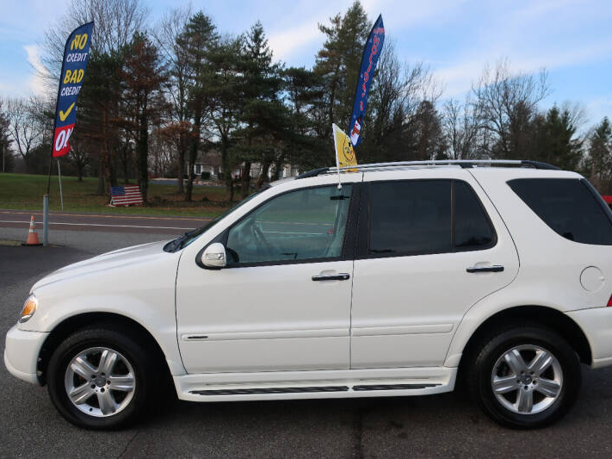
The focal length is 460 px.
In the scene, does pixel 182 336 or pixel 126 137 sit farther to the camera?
pixel 126 137

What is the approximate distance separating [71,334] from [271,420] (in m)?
1.56

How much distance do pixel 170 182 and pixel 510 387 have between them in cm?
6305

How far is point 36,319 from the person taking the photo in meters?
3.26

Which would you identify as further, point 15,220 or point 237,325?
point 15,220

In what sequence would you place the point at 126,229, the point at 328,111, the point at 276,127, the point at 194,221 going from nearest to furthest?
the point at 126,229
the point at 194,221
the point at 276,127
the point at 328,111

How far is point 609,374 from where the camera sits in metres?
4.22

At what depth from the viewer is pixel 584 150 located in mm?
51256

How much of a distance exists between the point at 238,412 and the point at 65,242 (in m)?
10.8

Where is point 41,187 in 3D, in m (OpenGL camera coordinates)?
(-26.17, 4.18, -46.55)

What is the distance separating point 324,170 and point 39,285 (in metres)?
2.26

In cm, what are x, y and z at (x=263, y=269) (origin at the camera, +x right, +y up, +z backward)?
(-29, -27, -317)

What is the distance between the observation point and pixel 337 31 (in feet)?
125

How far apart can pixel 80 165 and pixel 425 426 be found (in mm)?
59290

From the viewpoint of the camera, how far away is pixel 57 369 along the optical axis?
324 cm

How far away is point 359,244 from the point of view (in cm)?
324

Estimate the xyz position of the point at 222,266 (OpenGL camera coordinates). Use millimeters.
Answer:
(-563, -250, -3140)

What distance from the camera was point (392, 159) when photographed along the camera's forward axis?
38.3 metres

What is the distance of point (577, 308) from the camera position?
3.17 meters

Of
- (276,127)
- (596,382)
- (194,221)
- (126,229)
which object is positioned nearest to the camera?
(596,382)

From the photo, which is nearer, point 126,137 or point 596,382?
point 596,382

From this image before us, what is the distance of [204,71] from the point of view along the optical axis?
102 feet

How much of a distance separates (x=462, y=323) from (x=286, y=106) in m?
28.6
